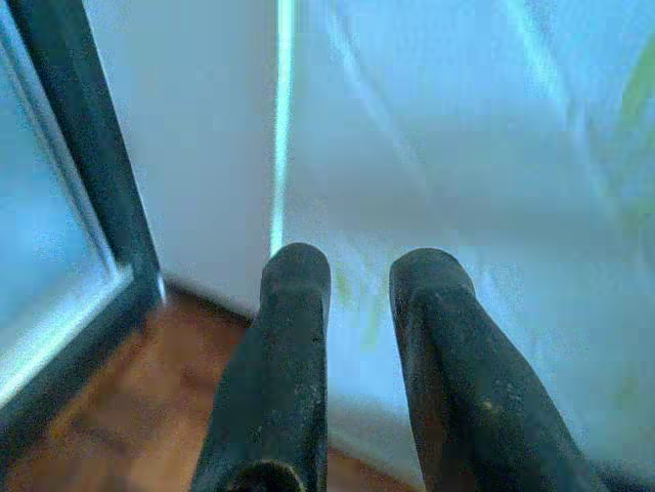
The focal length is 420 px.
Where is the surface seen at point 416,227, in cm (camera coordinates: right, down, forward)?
(6.3, -1.6, 30.2)

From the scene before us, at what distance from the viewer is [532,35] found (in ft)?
0.635

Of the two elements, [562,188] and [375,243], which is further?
[375,243]

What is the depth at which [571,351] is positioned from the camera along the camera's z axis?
1.045 feet

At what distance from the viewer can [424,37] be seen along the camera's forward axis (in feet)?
0.705

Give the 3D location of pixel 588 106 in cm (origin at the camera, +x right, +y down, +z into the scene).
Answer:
(12.7, -7.1, 20.3)

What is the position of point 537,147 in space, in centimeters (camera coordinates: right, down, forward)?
(11.4, -5.6, 22.6)

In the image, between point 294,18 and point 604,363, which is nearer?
point 294,18

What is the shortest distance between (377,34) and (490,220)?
13.4 cm

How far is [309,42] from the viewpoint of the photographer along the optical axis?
244 mm

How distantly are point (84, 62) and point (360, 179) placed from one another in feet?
1.427

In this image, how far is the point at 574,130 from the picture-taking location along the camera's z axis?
21.3 cm

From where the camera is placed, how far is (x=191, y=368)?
81.4cm

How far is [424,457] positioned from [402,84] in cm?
21.1

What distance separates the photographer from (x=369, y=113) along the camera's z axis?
0.844 feet

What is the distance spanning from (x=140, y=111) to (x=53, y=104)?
0.421 ft

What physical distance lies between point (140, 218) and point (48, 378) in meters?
0.311

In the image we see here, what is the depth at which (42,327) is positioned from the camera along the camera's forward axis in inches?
28.24

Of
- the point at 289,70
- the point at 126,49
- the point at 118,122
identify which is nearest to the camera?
the point at 289,70

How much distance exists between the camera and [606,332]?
293 millimetres

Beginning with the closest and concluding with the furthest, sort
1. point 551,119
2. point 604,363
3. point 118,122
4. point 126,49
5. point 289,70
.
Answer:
1. point 551,119
2. point 289,70
3. point 604,363
4. point 126,49
5. point 118,122

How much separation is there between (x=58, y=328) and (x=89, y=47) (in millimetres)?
480

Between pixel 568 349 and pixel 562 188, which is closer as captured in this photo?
pixel 562 188
